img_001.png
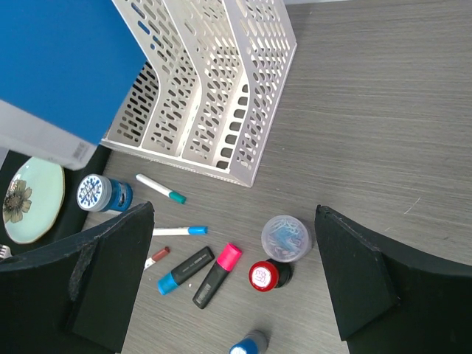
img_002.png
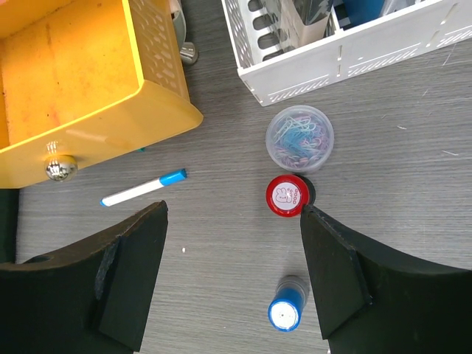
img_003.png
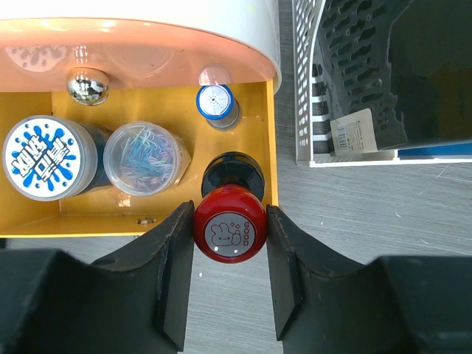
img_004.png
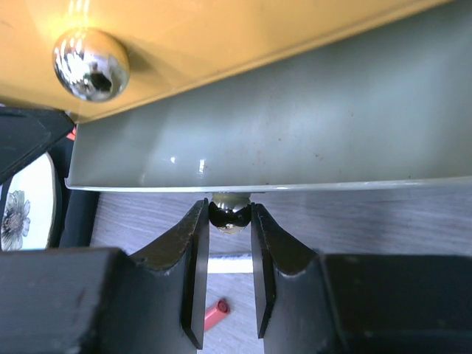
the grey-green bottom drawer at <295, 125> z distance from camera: 17cm
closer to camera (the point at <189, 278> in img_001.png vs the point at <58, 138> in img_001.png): the point at <58, 138> in img_001.png
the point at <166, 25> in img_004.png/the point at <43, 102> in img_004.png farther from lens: the point at <43, 102> in img_004.png
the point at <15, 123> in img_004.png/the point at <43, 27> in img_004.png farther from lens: the point at <15, 123> in img_004.png
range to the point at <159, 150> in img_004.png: 21cm
